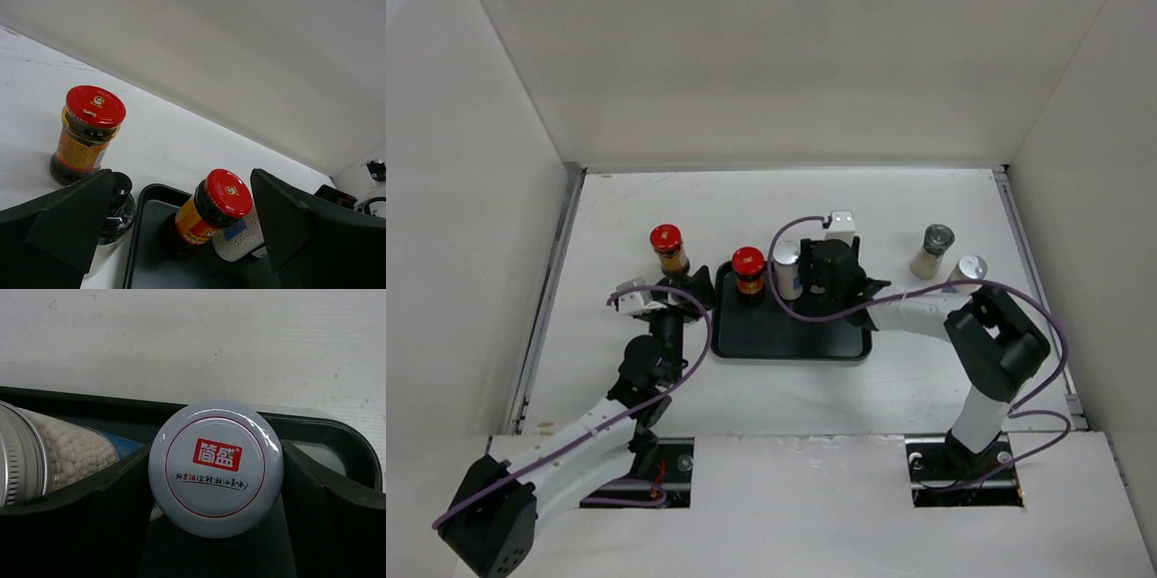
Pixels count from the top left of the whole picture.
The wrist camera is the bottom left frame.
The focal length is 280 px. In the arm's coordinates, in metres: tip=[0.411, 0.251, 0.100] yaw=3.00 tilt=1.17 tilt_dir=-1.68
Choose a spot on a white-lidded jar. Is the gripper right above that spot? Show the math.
White-lidded jar: at (216, 467)
Where the gripper would land: (217, 447)
Offset right in the picture ≈ 0.003 m
Offset up in the picture ≈ -0.013 m
Picture right, in the arm's axes = (cos(yaw), sin(yaw)) = (cos(3.00), sin(3.00)) = (-0.990, 0.141)
Picture up, in the arm's axes = (-sin(yaw), cos(yaw)) = (-0.141, -0.990)
Move = offset right × picture right + offset up × picture up = 0.003 × (-0.990, 0.141) + (-0.013) × (-0.141, -0.990) = (-0.001, 0.013) m
Goal = tip + move = (0.411, 0.251) + (-0.001, 0.013) = (0.410, 0.264) m
Distance to move = √((-0.001)² + 0.013²) = 0.013 m
Lined up (within 0.02 m)? 0.013 < 0.02, so yes
